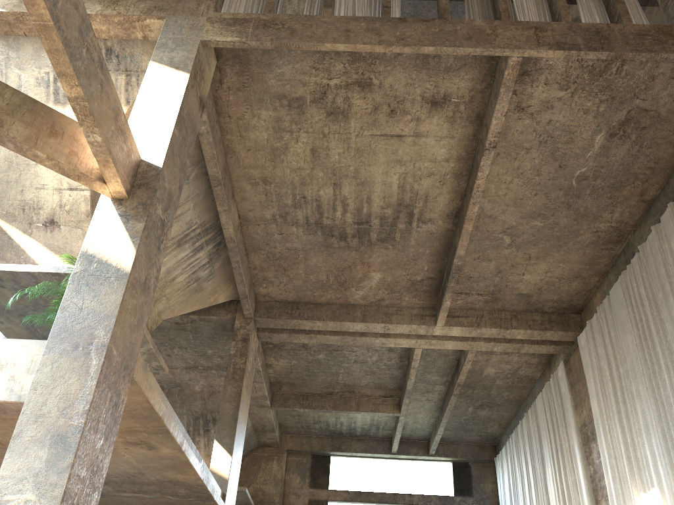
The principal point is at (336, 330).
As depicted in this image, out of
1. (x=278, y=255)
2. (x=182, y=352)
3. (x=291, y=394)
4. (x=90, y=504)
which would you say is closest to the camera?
(x=90, y=504)

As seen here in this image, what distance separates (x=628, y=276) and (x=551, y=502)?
6798 millimetres

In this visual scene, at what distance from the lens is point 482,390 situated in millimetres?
18317

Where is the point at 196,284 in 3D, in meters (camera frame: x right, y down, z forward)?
(-3.14, -1.03, 12.91)

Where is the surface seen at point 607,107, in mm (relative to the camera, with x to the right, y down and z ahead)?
(4391, -3630, 9400)

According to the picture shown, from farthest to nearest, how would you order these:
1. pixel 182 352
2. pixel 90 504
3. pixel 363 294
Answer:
pixel 182 352 > pixel 363 294 > pixel 90 504

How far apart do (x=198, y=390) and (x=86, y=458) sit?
1315 cm

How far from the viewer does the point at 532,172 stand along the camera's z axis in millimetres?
10642

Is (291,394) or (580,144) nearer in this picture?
(580,144)

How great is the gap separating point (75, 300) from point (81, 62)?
224 centimetres

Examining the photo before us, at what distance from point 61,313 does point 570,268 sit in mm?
10801

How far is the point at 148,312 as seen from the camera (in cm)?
656

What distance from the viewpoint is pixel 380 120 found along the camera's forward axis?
9.85 meters

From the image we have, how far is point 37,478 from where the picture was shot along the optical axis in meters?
4.86

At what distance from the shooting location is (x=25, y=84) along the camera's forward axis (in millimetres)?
8942

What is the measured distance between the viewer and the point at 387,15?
8480 millimetres

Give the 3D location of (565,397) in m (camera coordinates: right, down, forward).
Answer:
(5.83, 1.71, 14.79)

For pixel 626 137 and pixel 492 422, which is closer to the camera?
pixel 626 137

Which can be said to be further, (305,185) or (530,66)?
(305,185)

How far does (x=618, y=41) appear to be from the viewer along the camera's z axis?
8.13 metres

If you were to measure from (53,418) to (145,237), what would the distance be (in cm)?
223

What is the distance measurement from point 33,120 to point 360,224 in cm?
700

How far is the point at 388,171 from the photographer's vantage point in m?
10.8
